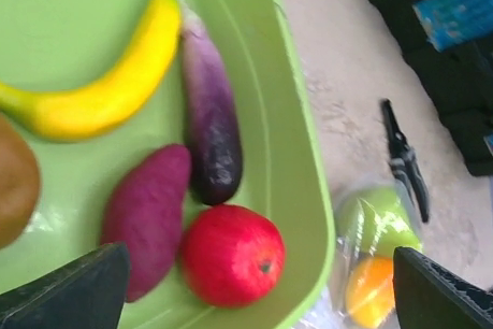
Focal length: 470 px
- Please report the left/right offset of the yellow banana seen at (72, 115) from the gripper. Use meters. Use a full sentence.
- The arm's lateral step to align the jaws with the yellow banana seen at (72, 115) is 0.126 meters to the left.
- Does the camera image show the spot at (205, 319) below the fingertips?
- Yes.
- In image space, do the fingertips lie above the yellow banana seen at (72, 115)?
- No.
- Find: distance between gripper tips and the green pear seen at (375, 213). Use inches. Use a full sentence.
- Distance from the claw tips to the green pear seen at (375, 213) is estimated at 12.8 inches.
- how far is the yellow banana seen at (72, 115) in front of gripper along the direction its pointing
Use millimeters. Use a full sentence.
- Projected onto the approach axis, the distance from the fingertips to the yellow banana seen at (72, 115) comes to 144 millimeters.
